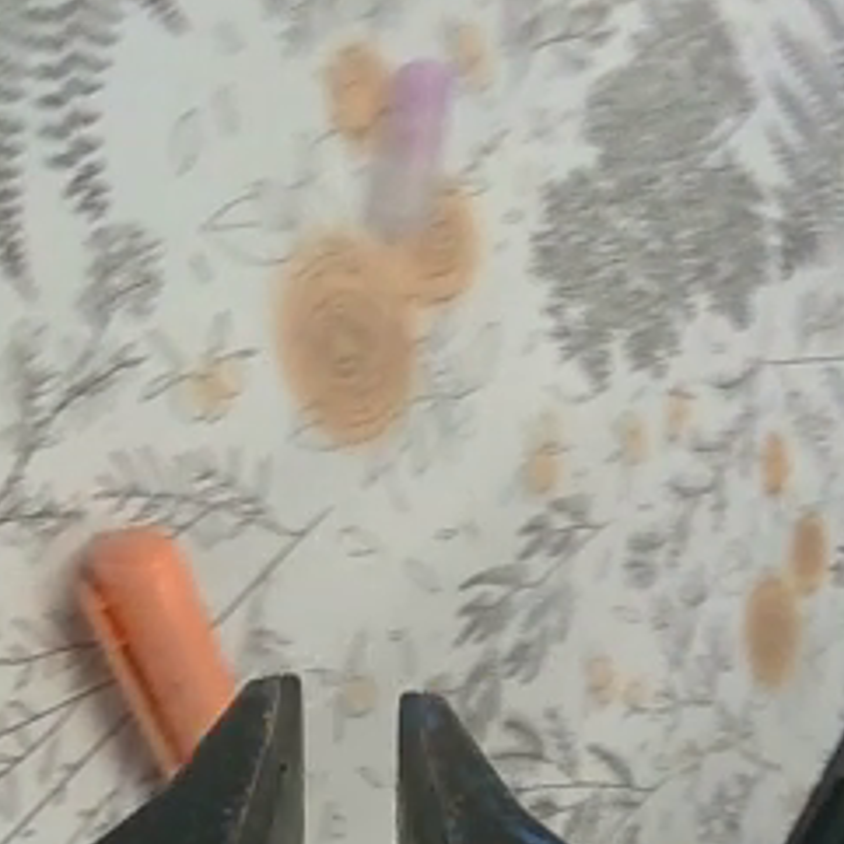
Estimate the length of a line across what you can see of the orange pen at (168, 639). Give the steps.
Actual size: about 1.9 cm
Endpoints: (110, 668), (207, 621)
Size in the image = sqrt((207 - 110)^2 + (668 - 621)^2) = 108 px
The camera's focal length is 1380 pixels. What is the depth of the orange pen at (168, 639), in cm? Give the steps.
Depth = focal length * actual size / size in the image = 1380 * 1.9 / 108 = 24.3 cm
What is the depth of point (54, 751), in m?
0.240
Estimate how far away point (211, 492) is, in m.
0.270
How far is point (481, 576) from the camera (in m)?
0.335
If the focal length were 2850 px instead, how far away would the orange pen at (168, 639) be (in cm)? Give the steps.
Depth = focal length * actual size / size in the image = 2850 * 1.9 / 108 = 50.1 cm
